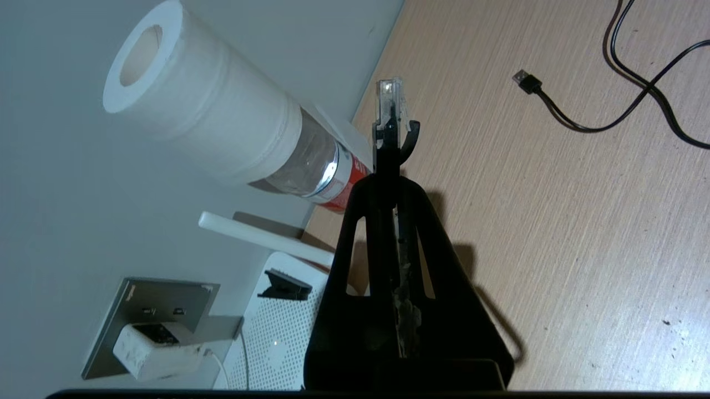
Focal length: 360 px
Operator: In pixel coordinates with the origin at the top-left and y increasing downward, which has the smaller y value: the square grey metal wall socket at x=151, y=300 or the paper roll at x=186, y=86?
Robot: The paper roll.
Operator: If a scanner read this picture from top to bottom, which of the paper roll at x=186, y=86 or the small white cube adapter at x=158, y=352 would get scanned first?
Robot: The paper roll.
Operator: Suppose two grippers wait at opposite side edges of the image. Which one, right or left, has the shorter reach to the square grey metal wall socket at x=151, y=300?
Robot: Left.
